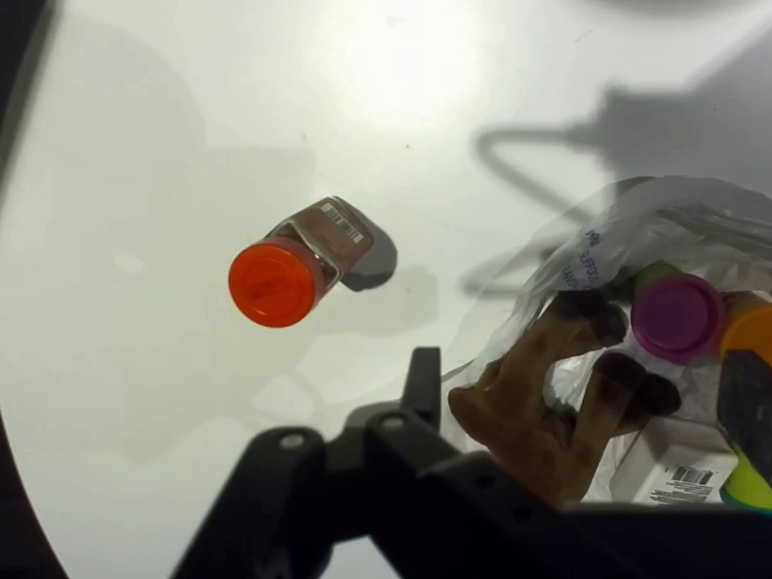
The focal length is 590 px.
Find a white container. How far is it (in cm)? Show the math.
Position in the image: (671, 450)
Endpoints: (621, 461), (737, 461)
Size in the image = 737 - 621 = 116 px
True size ≈ 7.3 cm
Distance = focal length * true size / size in the image = 590 * 7.3 / 116 = 37.1 cm
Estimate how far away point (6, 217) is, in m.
0.408
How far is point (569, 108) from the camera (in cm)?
35.2
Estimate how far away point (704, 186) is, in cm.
31.7
